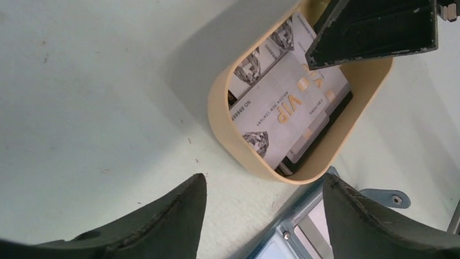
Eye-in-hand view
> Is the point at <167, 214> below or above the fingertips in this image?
below
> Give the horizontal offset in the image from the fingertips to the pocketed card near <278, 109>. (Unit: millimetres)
10 mm to the right
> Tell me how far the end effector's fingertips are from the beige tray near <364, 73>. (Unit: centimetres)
17.1 cm
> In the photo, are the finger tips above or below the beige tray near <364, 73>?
below
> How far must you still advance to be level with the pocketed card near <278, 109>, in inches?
3.0 in
